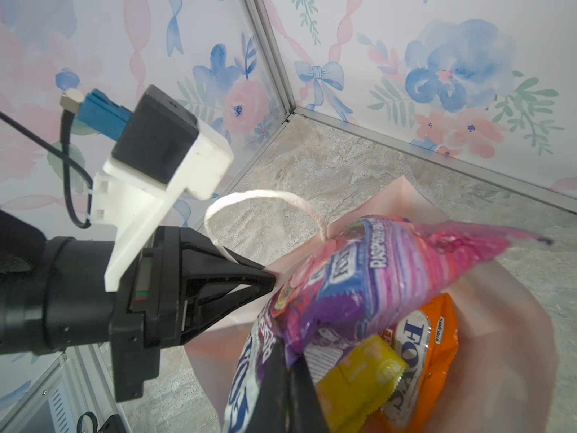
The camera is separated from the yellow packet near column 365, row 367 by 24.0 centimeters.
The camera is separated from the point at column 298, row 395 by 6.4 centimeters.
The camera is separated from the point at column 248, row 103 by 62.9 centimeters.
The camera is separated from the point at column 487, row 148 by 42.8 centimeters.
The camera is separated from the point at column 133, row 148 by 10.6 centimeters.
The camera is separated from the point at column 146, row 196 by 12.4 centimeters.
The distance from the camera to the point at column 423, row 181 comes out to 46.5 centimeters.
